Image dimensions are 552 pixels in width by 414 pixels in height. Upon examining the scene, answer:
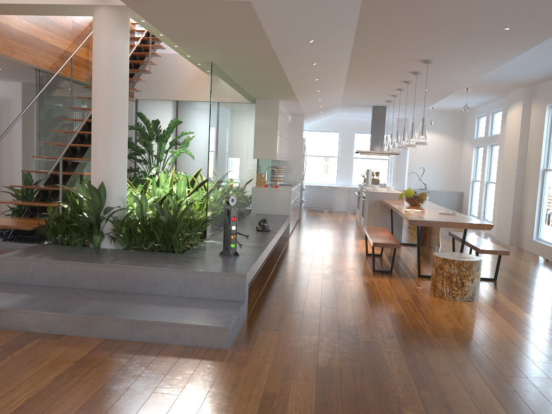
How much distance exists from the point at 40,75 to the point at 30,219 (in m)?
2.14

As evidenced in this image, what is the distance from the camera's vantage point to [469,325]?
12.8 ft

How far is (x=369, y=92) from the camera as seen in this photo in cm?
828

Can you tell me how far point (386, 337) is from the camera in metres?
3.53

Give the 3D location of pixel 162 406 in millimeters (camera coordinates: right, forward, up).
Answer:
(-573, 2413, -1005)

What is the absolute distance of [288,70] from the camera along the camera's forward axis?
5369 millimetres

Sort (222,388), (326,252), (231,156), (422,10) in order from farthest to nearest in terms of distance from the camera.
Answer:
(326,252) > (231,156) > (422,10) > (222,388)

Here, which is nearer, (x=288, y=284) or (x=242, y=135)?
(x=288, y=284)

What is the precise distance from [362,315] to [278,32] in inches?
96.1

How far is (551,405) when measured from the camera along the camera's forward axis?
8.59 feet

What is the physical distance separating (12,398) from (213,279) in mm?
1628

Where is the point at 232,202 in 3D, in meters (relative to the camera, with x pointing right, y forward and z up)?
(-0.40, 4.38, 0.04)

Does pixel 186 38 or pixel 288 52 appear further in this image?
pixel 288 52

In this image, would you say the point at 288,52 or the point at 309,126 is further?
the point at 309,126

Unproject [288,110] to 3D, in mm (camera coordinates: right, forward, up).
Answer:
(250, 9448, 1902)

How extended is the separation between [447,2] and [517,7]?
0.56 meters

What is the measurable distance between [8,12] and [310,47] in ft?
9.67

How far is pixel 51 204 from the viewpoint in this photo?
16.6 feet

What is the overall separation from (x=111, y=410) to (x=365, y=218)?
665 cm

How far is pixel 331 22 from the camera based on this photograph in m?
4.05

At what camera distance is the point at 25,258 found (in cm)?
391

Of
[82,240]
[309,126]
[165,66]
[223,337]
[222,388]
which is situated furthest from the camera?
[309,126]

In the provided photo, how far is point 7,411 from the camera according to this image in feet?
7.53
